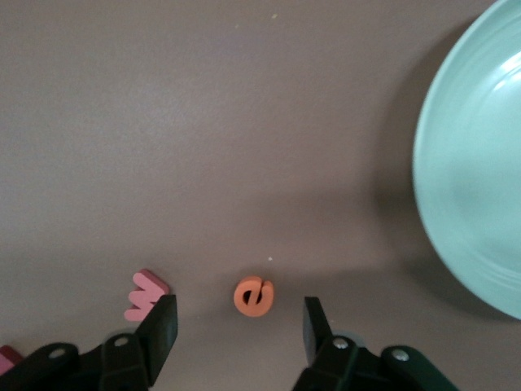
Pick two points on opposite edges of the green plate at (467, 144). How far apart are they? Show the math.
True size ≈ 13.7 cm
Edge pixels: (466, 31), (466, 286)
Apparent size = 286 - 31 = 255 px
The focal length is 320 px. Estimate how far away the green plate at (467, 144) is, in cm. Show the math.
Depth = focal length · true size / apparent size = 320 · 13.7 / 255 = 17.2 cm
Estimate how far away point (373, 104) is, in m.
0.192
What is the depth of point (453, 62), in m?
0.163
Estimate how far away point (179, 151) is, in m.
0.204
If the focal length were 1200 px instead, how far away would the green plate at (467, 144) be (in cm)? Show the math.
Depth = focal length · true size / apparent size = 1200 · 13.7 / 255 = 64.5 cm
